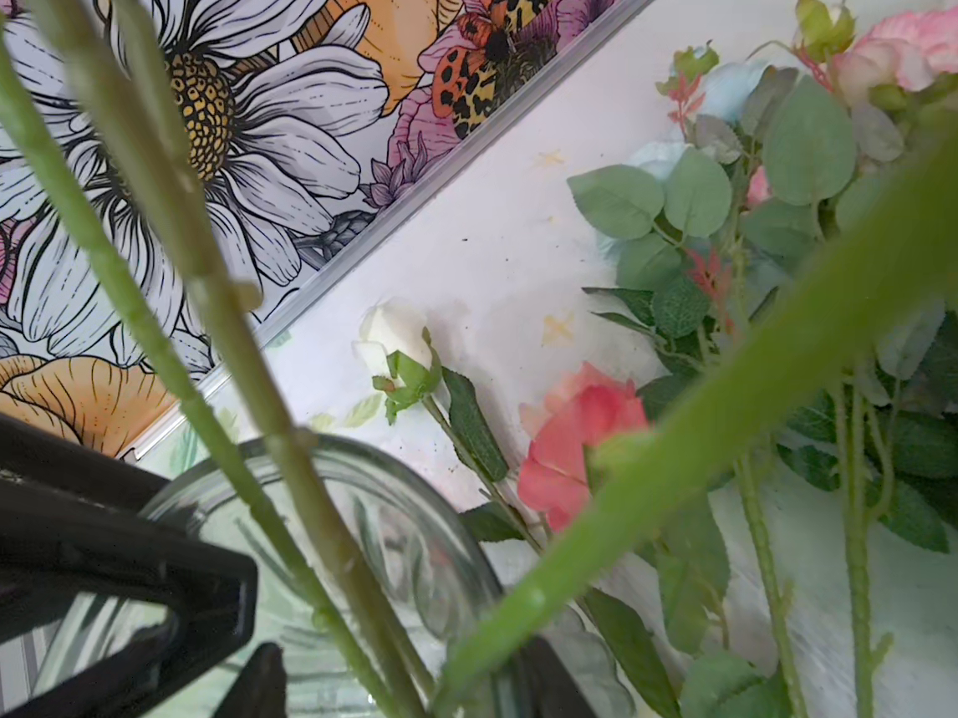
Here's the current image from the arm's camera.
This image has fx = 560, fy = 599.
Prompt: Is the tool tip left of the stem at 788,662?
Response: Yes.

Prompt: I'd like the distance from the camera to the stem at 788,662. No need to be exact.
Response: About 0.22 metres.

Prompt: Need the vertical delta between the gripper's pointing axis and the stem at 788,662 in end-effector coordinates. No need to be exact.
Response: Down 0.12 metres.

